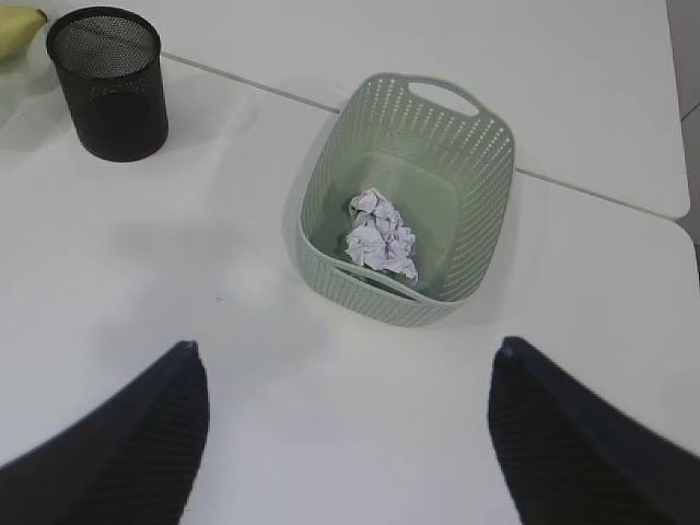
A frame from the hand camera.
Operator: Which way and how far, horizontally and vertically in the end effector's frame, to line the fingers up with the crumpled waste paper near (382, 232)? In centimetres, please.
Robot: 3.6cm to the right and 10.9cm down.
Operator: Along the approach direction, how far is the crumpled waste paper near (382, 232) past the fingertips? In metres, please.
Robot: 0.319m.
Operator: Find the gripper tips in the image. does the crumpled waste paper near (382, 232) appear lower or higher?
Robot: Higher.
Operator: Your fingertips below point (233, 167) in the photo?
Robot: Yes.
